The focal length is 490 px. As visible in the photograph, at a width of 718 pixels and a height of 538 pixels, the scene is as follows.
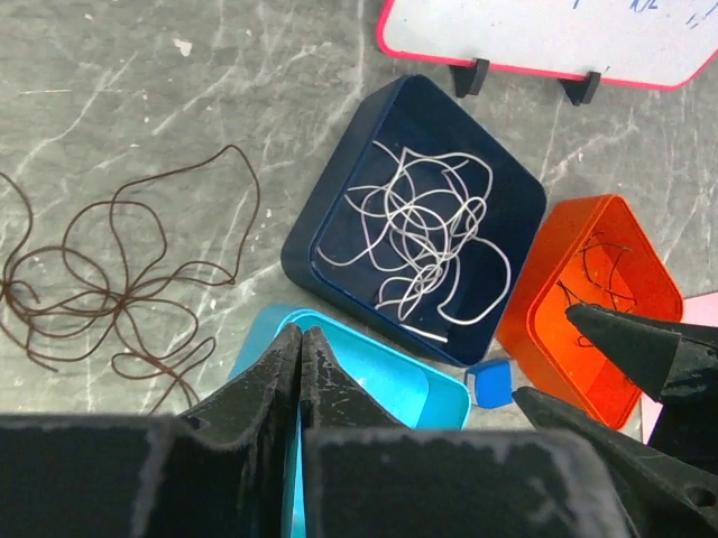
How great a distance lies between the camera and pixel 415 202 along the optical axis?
445mm

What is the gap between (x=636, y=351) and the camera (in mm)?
272

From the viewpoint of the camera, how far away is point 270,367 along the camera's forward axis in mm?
101

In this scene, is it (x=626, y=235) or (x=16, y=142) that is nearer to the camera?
(x=16, y=142)

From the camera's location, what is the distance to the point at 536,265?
491 mm

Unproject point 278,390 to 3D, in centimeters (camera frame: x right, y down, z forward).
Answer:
(-1.5, 2.3, 9.0)

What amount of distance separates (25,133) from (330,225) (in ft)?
0.74

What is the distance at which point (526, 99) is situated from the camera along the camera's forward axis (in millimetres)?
521

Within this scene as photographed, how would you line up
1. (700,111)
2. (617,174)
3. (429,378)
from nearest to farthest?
(429,378), (617,174), (700,111)

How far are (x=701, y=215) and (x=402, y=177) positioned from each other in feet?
1.64

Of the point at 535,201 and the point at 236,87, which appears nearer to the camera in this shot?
the point at 236,87

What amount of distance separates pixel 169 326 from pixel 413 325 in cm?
21.4

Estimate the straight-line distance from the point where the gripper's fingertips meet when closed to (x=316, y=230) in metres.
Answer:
0.20

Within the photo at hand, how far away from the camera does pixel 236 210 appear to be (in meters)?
0.36

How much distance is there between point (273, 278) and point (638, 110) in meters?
0.52

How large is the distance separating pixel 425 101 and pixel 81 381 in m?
0.34

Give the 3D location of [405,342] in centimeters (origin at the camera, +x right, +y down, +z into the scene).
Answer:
(3.8, 6.2, 41.2)

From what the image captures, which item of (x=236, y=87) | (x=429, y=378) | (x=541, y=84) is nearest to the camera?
(x=236, y=87)

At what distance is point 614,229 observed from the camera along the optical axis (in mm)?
547

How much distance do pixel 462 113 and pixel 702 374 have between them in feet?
0.82

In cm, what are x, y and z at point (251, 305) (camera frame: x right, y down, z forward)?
(-8.4, 2.8, 37.2)

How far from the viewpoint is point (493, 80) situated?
1.629ft

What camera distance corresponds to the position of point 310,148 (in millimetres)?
395

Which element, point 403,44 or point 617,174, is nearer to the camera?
point 403,44

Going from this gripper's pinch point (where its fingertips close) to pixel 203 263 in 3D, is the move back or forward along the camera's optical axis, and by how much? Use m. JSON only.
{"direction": "forward", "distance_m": 0.204}

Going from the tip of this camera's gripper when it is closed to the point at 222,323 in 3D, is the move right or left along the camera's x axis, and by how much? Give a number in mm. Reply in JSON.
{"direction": "left", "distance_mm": 86}

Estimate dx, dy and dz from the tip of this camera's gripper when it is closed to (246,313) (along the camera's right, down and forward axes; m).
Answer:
(-0.070, 0.016, 0.221)
